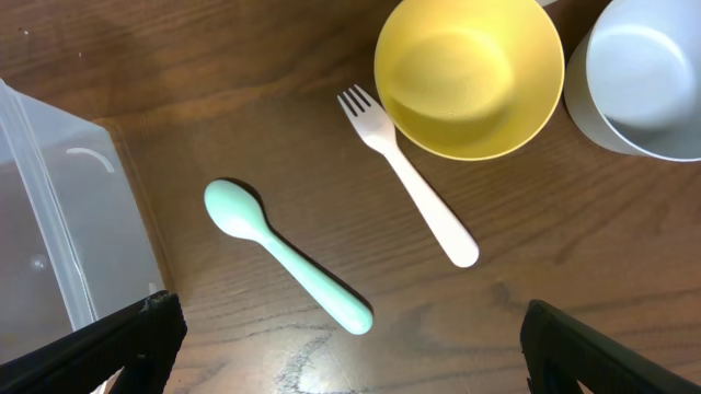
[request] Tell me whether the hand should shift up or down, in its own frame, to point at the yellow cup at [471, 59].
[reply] Go up.
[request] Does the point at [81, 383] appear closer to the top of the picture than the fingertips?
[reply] No.
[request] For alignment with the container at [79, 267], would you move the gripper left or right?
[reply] Hmm, left.
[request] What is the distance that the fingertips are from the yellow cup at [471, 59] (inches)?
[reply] 9 inches, roughly.
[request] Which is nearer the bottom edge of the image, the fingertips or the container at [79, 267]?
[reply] The fingertips are nearer the bottom of the image than the container at [79, 267].
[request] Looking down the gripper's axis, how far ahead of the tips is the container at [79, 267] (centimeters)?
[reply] Looks like 7 centimeters.
